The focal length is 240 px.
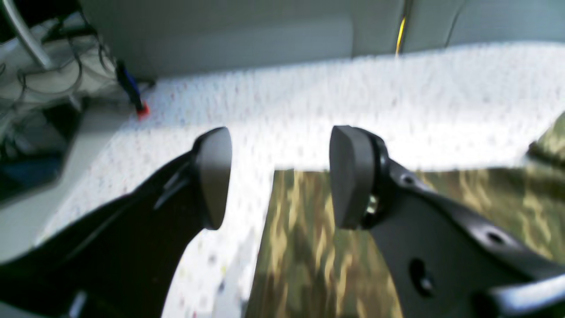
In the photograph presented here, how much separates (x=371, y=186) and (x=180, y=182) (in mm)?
66

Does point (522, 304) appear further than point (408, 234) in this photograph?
No

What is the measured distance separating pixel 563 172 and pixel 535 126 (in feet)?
0.337

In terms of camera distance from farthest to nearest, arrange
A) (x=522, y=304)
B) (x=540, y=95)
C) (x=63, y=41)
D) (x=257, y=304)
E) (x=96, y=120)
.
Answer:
(x=63, y=41), (x=96, y=120), (x=540, y=95), (x=257, y=304), (x=522, y=304)

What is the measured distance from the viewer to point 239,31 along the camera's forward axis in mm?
577

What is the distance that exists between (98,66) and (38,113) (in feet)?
0.840

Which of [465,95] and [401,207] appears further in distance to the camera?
[465,95]

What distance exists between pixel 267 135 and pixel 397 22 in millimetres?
401

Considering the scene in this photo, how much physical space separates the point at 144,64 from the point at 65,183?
36.4 centimetres

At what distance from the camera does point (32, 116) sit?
66.3 cm

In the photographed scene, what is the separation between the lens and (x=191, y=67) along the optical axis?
65.3 cm

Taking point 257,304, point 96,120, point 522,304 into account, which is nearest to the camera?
point 522,304

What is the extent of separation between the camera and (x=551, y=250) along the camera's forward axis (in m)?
0.256

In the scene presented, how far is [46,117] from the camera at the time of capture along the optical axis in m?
0.645

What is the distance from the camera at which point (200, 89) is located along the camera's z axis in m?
0.618

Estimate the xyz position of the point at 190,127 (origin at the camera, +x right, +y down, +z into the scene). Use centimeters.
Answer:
(-20.8, -7.4, 52.0)

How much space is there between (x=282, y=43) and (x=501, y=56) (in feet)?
1.619

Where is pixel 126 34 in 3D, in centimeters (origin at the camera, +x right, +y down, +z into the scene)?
(-40.2, -32.0, 59.6)

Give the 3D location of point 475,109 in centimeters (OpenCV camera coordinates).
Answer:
(33.7, -9.2, 42.3)

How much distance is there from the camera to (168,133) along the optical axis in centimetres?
52.0

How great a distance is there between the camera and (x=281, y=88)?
0.563 metres

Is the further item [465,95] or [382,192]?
[465,95]

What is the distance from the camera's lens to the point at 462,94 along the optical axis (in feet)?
1.494
